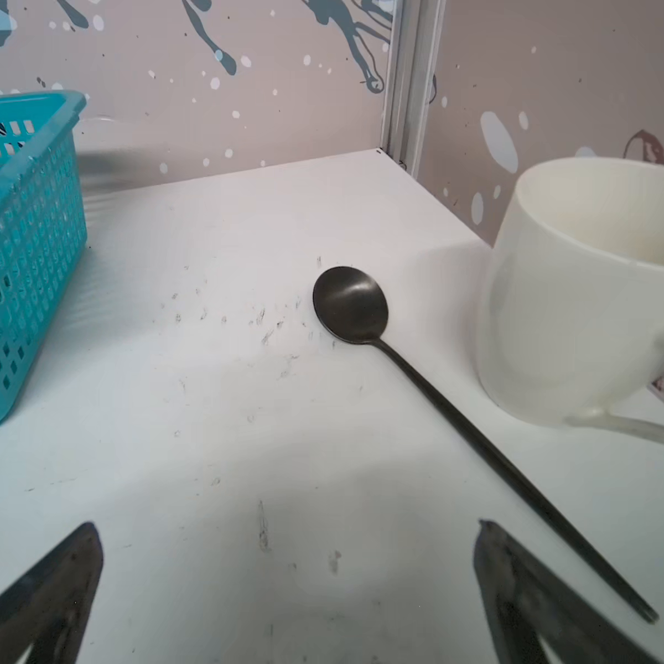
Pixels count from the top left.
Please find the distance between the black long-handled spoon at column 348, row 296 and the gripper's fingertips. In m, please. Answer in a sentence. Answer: The distance from the fingertips to the black long-handled spoon at column 348, row 296 is 0.176 m.
